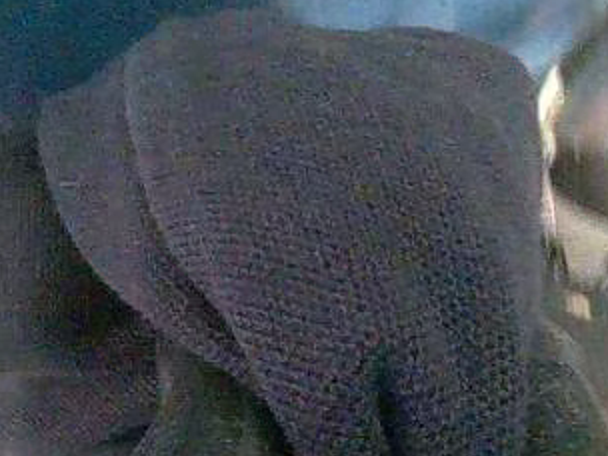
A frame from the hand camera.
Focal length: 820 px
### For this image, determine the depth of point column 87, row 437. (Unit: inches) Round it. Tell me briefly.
4 inches.

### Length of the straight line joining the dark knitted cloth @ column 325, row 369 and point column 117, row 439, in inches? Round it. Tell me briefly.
2 inches or so.

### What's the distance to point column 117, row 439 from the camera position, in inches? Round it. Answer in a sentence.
Its depth is about 4 inches.

